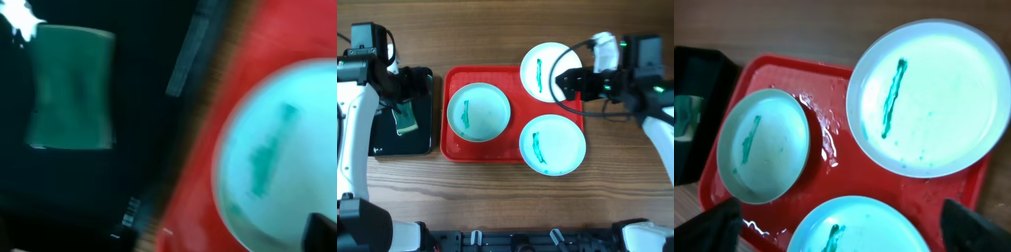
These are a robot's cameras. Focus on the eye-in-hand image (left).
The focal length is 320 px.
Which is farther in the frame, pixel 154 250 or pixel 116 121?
pixel 154 250

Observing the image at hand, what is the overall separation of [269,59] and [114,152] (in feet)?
0.50

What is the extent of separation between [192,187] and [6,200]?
6.26 inches

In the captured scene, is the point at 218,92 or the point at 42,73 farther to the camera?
the point at 218,92

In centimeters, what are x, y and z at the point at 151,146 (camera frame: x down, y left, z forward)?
(1.7, 1.5, 27.5)

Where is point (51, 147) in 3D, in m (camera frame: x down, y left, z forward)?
(0.018, 0.097, 0.263)

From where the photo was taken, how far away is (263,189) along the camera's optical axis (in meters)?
0.29

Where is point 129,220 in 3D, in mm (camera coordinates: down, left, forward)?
(84, 35, 287)

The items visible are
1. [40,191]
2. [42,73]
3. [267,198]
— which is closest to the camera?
[42,73]

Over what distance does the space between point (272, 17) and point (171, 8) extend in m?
0.08

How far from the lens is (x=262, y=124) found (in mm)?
280

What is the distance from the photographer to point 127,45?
0.26 metres

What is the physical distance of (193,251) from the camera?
0.989 ft

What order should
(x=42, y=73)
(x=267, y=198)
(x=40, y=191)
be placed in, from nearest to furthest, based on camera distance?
(x=42, y=73) → (x=40, y=191) → (x=267, y=198)

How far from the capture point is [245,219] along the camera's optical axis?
0.30 m

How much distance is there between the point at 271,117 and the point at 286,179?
2.36 inches

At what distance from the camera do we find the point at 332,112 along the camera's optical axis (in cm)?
28.5

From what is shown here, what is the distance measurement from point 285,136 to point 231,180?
2.41 inches

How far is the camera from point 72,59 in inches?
9.74

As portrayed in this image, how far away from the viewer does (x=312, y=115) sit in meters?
0.28

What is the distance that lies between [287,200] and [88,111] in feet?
0.64

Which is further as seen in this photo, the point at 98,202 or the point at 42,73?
the point at 98,202

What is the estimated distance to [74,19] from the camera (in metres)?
0.24
